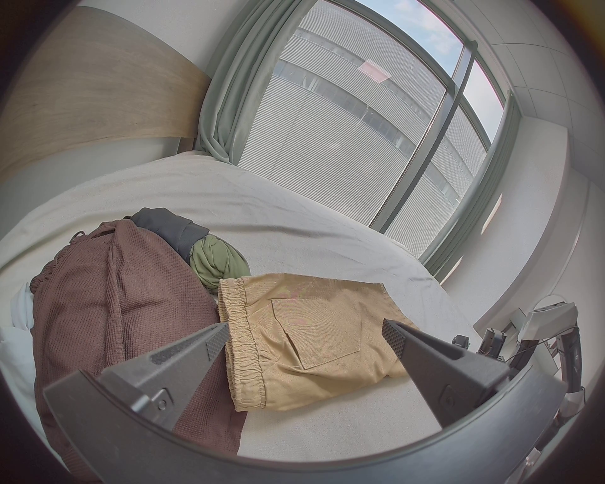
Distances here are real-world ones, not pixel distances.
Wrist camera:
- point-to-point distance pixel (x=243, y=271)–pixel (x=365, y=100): 141 cm.
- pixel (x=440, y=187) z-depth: 122 cm.
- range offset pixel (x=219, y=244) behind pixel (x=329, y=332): 5 cm.
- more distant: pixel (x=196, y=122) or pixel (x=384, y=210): Pixel (x=384, y=210).
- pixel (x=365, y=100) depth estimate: 93 cm.
